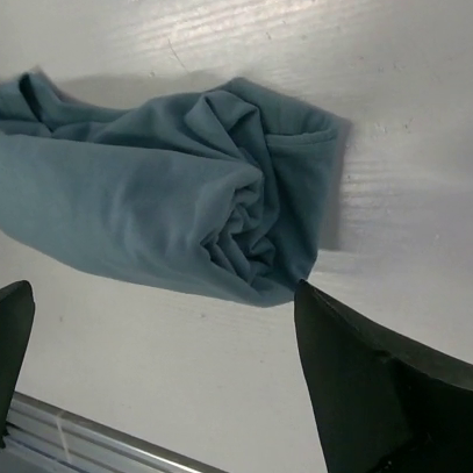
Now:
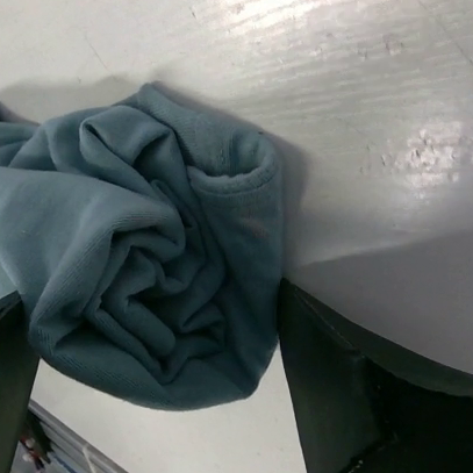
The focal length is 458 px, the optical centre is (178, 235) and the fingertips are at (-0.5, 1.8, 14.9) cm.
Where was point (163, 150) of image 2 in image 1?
[249, 122]
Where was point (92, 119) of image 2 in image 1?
[210, 97]
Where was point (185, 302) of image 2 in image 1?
[252, 236]
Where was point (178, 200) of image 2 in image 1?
[255, 155]
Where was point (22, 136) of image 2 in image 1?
[89, 117]
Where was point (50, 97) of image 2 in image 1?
[117, 86]
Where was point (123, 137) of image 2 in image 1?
[228, 113]
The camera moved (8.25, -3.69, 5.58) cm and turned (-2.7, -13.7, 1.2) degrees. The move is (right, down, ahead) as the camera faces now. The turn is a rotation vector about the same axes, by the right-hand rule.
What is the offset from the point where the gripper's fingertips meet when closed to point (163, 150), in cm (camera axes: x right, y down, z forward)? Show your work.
In image 1: (249, 122)
Lens distortion: small
Without the rotation = (249, 122) rotated by (2.7, 13.7, -1.2) degrees = (367, 87)
Shift in x = 367 - 163 = 204 px
Pixels from centre = 367 - 178 = 189 px
Depth = (focal length * move right - pixels from centre * move ahead) / shift = (458 * 8.25 - 189 * 5.58) / 204 = (3778.5 - 1054.62) / 204 = 2723.88 / 204 = 13.4 cm
Right of the camera = (x - centre x) * depth / focal length = (163 - 178) * 13.4 / 458 = -0.4 cm
Down from the camera = (y - centre y) * depth / focal length = (150 - 235) * 13.4 / 458 = -2.5 cm
Offset = (right, down, depth) - fingertips = (-0.4, -2.5, 13.4) - (-0.5, 1.8, 14.9) = (0.1, -4.3, -1.5) cm
Between the fingers? no
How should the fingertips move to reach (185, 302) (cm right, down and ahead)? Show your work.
In image 1: (252, 236)
Lens distortion: small
Without the rotation = (252, 236) rotated by (2.7, 13.7, -1.2) degrees = (371, 211)
Shift in x = 371 - 185 = 186 px
Pixels from centre = 371 - 178 = 193 px
Depth = (focal length * move right - pixels from centre * move ahead) / shift = (458 * 8.25 - 193 * 5.58) / 186 = (3778.5 - 1076.94) / 186 = 2701.56 / 186 = 14.5 cm
Right of the camera = (x - centre x) * depth / focal length = (185 - 178) * 14.5 / 458 = 0.2 cm
Down from the camera = (y - centre y) * depth / focal length = (302 - 235) * 14.5 / 458 = 2.1 cm
Offset = (right, down, depth) - fingertips = (0.2, 2.1, 14.5) - (-0.5, 1.8, 14.9) = (0.7, 0.3, -0.4) cm
Between the fingers? yes
